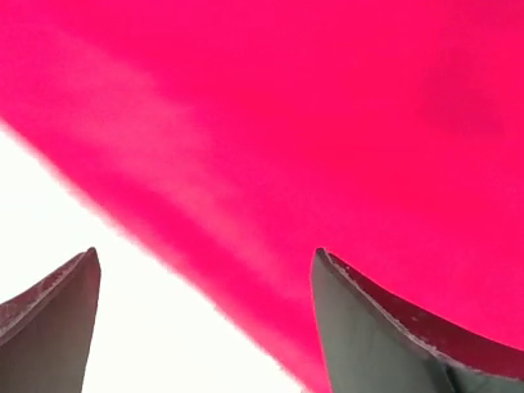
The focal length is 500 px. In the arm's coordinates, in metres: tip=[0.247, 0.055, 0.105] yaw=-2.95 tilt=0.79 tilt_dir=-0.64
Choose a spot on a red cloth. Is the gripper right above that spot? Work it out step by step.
Red cloth: pixel (369, 72)
Going straight down, the gripper lands at: (316, 188)
Gap right in the picture ≈ 0.019 m
Gap up in the picture ≈ 0.050 m
Picture right, in the arm's axes = (cos(yaw), sin(yaw)) = (cos(-2.95), sin(-2.95)) = (-0.982, -0.190)
Picture up, in the arm's axes = (-sin(yaw), cos(yaw)) = (0.190, -0.982)
Move = gap right × picture right + gap up × picture up = 0.019 × (-0.982, -0.190) + 0.050 × (0.190, -0.982) = (-0.009, -0.053) m
New position = tip + move = (0.247, 0.055) + (-0.009, -0.053) = (0.238, 0.002) m
Distance to move = √((-0.009)² + (-0.053)²) = 0.054 m
Lined up (within 0.02 m)? 0.054 ≥ 0.02, so no
